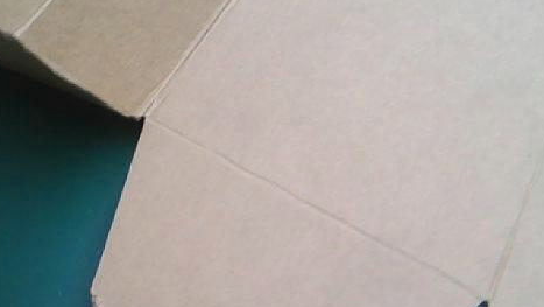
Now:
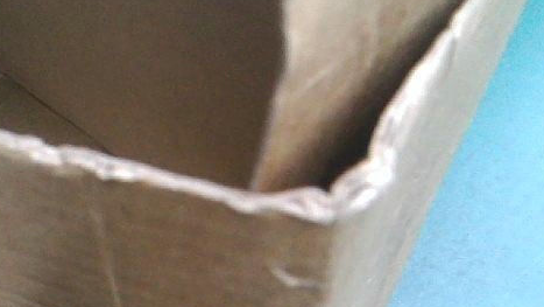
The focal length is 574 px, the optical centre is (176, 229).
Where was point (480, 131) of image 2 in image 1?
out of view
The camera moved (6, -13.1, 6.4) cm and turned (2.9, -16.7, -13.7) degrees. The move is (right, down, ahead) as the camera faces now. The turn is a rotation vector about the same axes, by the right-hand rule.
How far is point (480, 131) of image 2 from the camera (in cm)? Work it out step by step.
Same point in image 1: out of view, so can't triangulate
Depth ≈ 29.2 cm
